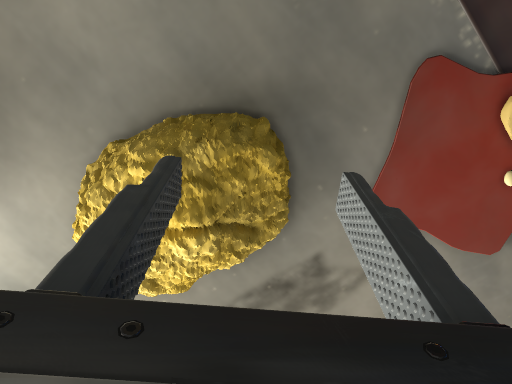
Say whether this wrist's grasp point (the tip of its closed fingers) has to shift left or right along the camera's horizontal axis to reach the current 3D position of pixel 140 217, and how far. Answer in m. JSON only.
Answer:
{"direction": "left", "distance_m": 0.044}

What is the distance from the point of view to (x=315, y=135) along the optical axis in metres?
0.29

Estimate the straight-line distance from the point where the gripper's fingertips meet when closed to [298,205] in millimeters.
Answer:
111

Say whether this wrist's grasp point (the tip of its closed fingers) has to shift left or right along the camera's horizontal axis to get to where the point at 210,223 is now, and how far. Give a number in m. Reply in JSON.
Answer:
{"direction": "left", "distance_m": 0.035}

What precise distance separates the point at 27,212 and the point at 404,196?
317mm

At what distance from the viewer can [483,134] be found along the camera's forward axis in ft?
0.94

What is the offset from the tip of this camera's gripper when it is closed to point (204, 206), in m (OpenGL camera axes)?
(-0.038, -0.014, -0.046)

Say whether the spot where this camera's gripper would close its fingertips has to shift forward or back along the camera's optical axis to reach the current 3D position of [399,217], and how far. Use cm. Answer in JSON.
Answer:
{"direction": "back", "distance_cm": 5.4}

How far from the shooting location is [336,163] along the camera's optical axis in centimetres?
29.8

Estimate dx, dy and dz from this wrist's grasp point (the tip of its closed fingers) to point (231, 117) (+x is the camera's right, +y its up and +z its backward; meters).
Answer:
(-0.021, 0.050, -0.064)

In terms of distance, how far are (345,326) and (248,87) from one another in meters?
0.23

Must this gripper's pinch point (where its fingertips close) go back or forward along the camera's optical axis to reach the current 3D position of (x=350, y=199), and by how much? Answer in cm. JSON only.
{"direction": "back", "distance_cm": 2.2}

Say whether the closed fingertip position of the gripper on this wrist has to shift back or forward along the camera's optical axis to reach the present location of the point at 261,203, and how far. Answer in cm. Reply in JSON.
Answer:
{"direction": "forward", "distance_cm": 7.3}

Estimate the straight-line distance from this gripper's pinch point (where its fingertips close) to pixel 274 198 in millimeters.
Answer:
76

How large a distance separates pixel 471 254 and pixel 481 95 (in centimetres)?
14.2

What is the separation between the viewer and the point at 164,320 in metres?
0.07

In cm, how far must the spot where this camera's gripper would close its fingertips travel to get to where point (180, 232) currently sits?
8.3

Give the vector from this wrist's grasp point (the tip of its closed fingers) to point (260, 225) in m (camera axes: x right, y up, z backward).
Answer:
(0.001, -0.031, -0.083)

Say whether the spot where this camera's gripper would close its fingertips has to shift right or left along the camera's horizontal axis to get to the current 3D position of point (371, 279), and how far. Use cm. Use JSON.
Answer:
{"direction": "right", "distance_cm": 4.4}

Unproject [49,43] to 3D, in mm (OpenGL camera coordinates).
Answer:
(-146, 105, -263)
